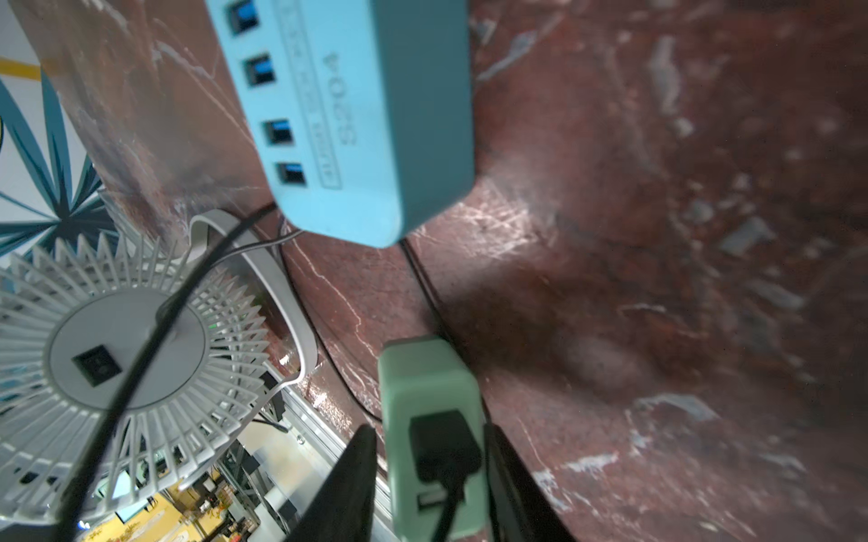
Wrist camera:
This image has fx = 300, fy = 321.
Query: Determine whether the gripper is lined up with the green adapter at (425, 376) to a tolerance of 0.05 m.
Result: Yes
